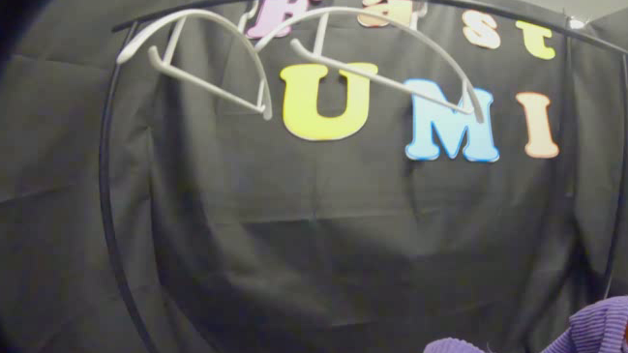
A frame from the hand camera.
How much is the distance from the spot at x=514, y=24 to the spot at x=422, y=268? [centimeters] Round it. approximately 123 centimeters
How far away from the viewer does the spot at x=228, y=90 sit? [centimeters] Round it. approximately 104 centimeters
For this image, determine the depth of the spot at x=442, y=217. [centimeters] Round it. approximately 91 centimeters
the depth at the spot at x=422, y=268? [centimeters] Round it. approximately 89 centimeters
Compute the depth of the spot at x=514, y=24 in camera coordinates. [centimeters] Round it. approximately 101 centimeters
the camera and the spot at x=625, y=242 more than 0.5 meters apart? yes
